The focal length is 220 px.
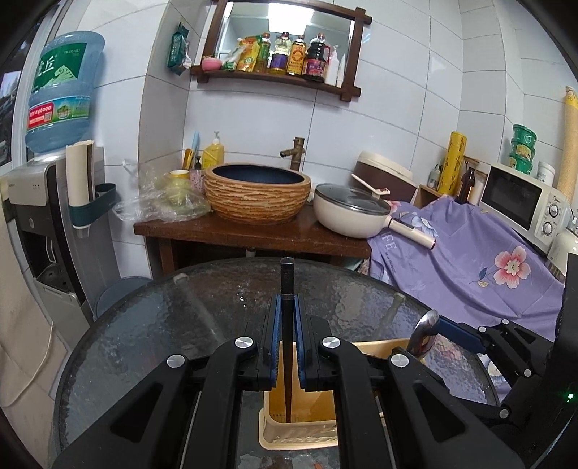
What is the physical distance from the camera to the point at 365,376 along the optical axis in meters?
0.057

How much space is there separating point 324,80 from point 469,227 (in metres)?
0.877

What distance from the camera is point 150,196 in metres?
0.596

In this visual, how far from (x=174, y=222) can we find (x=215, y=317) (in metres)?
0.415

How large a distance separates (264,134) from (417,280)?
0.870 metres

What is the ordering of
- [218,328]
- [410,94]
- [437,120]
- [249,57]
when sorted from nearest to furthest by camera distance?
[218,328] → [249,57] → [410,94] → [437,120]

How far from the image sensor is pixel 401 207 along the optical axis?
31.21 inches

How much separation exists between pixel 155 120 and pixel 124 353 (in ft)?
2.383

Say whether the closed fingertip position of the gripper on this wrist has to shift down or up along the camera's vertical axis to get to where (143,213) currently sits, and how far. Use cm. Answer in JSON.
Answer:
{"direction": "up", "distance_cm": 12.9}

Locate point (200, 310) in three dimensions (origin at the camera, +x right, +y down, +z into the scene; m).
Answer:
(-0.159, 0.122, 0.366)

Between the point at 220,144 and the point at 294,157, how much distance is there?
1.120 feet

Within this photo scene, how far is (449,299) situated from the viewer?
0.586 meters

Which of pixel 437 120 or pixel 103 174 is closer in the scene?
pixel 103 174

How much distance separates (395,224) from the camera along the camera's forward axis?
68.5cm

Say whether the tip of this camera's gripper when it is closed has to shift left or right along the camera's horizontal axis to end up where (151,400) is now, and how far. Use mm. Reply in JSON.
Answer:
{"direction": "left", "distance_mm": 43}

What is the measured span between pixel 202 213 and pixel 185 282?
1.069 ft

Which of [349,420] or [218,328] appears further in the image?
[218,328]

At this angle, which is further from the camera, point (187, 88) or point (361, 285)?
point (187, 88)

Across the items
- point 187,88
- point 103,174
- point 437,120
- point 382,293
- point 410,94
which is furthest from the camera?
point 437,120

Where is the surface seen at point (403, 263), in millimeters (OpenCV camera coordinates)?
(390, 70, 683)

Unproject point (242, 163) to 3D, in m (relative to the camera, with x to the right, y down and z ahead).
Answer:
(-0.200, -0.341, 0.898)

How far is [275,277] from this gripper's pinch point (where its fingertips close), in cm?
36.6

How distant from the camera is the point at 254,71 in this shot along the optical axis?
2.308ft

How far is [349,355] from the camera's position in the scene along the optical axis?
6.8cm

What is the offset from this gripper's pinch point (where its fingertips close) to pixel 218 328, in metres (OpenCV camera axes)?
(-0.117, 0.108, 0.209)

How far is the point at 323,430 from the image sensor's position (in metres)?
0.121

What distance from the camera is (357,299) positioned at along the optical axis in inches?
18.37
